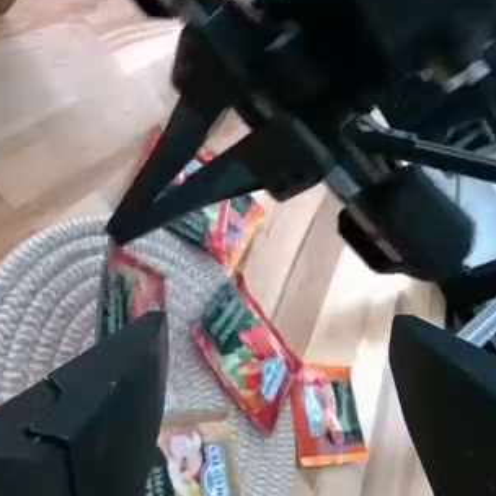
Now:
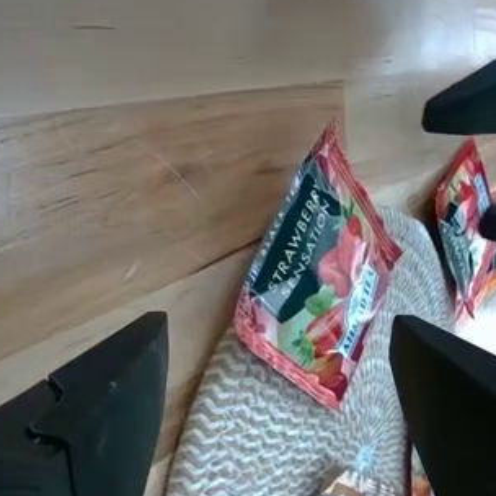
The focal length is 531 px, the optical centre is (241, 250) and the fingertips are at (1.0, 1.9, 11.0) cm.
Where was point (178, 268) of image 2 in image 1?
out of view
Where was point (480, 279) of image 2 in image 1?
[234, 224]
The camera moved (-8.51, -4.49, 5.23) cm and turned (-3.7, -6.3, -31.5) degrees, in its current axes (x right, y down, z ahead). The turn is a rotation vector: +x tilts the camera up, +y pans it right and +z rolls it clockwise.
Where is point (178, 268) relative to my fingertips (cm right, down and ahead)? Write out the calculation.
Match in image 1: out of view, so can't triangulate
Depth ≈ 13.3 cm
Right of the camera = (x - centre x) · depth / focal length = (178 - 241) · 13.3 / 531 = -1.6 cm
Down from the camera = (y - centre y) · depth / focal length = (268 - 250) · 13.3 / 531 = 0.5 cm
Offset = (right, down, depth) - fingertips = (-1.6, 0.5, 13.3) - (1.0, 1.9, 11.0) = (-2.6, -1.4, 2.3) cm
Would closing now pinch that exact spot? no
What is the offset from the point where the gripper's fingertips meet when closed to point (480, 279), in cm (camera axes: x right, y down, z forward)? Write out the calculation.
Match in image 1: (234, 224)
Lens distortion: small
Without the rotation = (234, 224) rotated by (3.7, 6.3, 31.5) degrees = (314, 207)
Shift in x = 314 - 480 = -166 px
Pixels from centre = 314 - 241 = 73 px
Depth = (focal length · move right - pixels from centre · move ahead) / shift = (531 · (-8.51) - 73 · 5.23) / (-166) = (-4518.81 - 381.79) / (-166) = -4900.6 / (-166) = 29.5 cm
Right of the camera ≈ 13.4 cm
Down from the camera ≈ 1.7 cm
Offset = (right, down, depth) - fingertips = (13.4, 1.7, 29.5) - (1.0, 1.9, 11.0) = (12.4, -0.2, 18.5) cm
Would closing now pinch that exact spot? no
